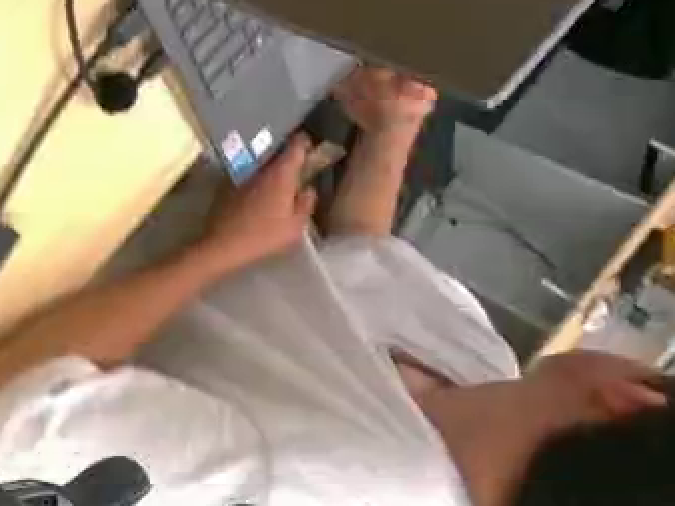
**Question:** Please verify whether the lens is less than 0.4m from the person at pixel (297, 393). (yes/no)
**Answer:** no

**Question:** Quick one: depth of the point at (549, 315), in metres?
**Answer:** about 2.552m

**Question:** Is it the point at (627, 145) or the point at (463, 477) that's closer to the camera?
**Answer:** the point at (463, 477)

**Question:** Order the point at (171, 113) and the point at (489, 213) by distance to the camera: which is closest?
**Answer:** the point at (171, 113)

